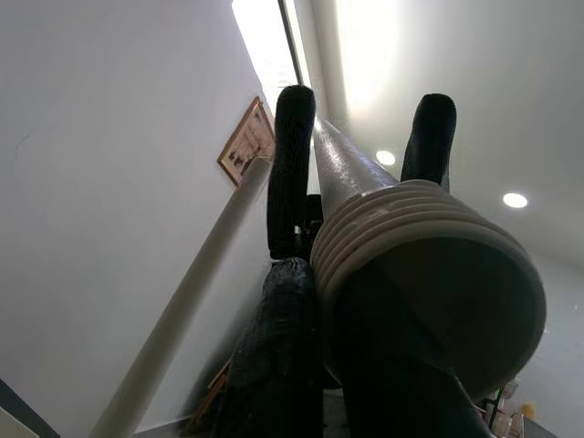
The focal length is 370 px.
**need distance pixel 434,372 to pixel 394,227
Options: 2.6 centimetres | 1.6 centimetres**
2.6 centimetres

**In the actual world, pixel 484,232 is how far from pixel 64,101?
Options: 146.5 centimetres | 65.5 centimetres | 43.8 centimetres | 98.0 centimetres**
98.0 centimetres

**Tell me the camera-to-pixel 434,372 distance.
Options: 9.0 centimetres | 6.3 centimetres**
6.3 centimetres

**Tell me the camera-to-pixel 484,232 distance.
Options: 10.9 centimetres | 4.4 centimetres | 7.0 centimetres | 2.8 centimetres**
7.0 centimetres

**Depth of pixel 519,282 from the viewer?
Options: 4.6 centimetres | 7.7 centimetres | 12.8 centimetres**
7.7 centimetres

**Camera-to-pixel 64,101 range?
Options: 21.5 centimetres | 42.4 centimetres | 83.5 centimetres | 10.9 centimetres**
83.5 centimetres

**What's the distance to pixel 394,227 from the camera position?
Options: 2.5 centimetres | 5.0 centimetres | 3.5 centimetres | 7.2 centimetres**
7.2 centimetres

